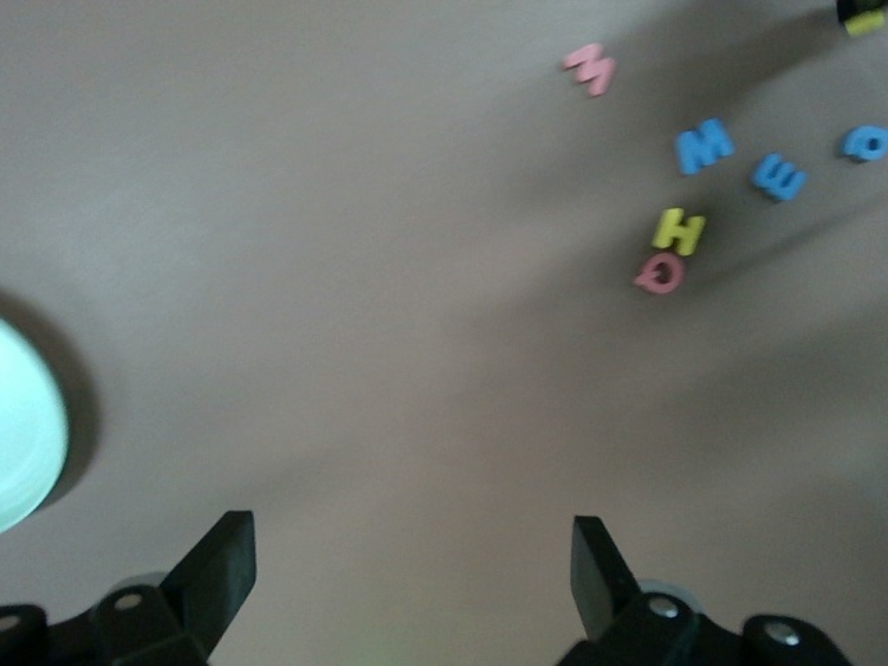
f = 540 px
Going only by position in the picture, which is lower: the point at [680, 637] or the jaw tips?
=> the point at [680, 637]
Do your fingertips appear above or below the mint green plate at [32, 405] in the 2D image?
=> below
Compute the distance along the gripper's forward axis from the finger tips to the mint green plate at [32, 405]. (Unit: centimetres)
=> about 23.3 centimetres
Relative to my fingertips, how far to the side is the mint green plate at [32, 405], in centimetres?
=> left by 30.1 centimetres
